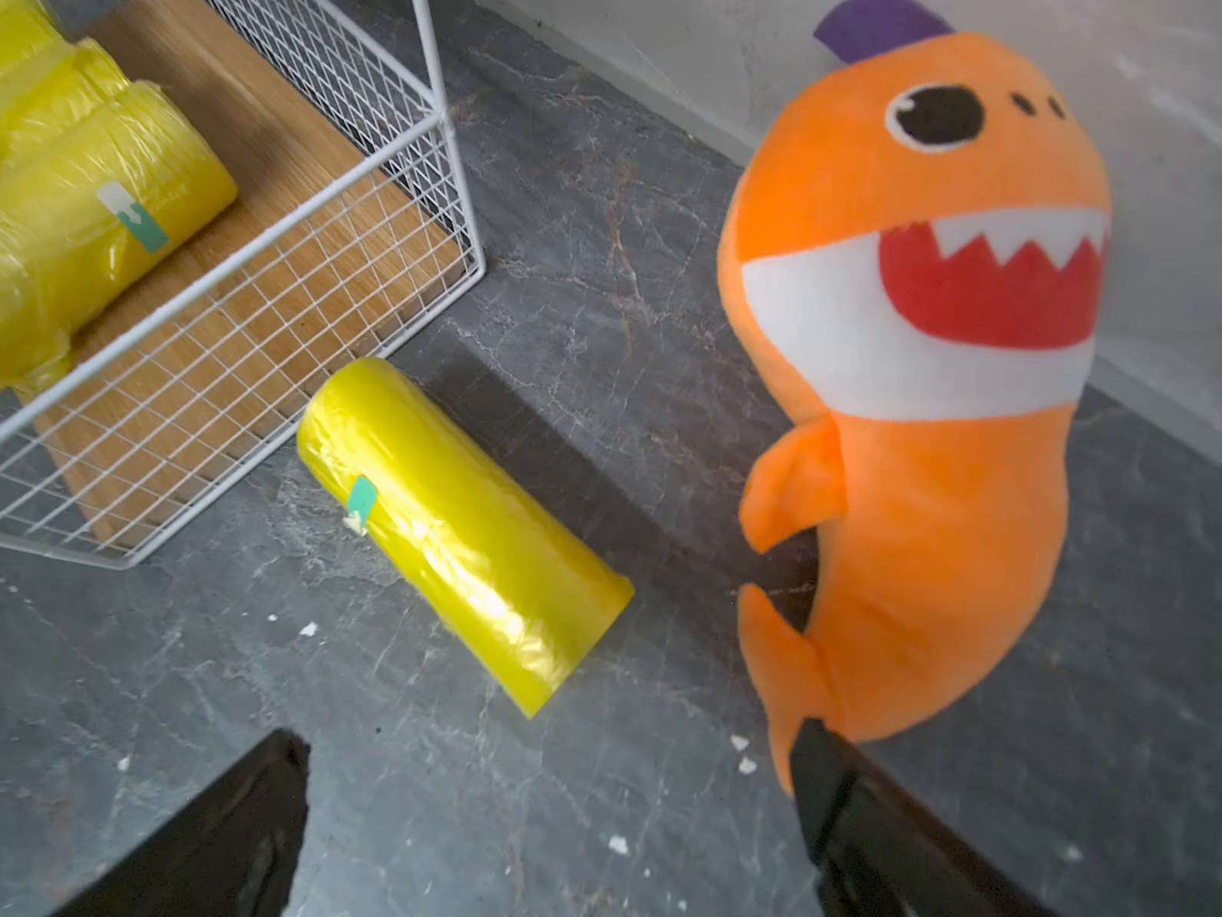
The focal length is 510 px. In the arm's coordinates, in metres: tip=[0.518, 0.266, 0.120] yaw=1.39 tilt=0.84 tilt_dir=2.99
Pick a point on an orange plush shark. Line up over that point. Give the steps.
Orange plush shark: pixel (919, 396)
Spot straight below the gripper: (573, 716)
Gap right in the picture ~ 0.100 m
Gap up in the picture ~ 0.084 m
Picture right, in the arm's axes = (cos(yaw), sin(yaw)) = (cos(1.39), sin(1.39)) = (0.180, 0.984)
Picture up, in the arm's axes = (-sin(yaw), cos(yaw)) = (-0.984, 0.180)
Move = gap right * picture right + gap up * picture up = 0.100 * (0.180, 0.984) + 0.084 * (-0.984, 0.180) = (-0.065, 0.114) m
New position = tip + move = (0.518, 0.266) + (-0.065, 0.114) = (0.453, 0.380) m
Length of the move = sqrt((-0.065)**2 + 0.114**2) = 0.131 m
Already lined up (within 0.02 m)? 0.131 >= 0.02, so no
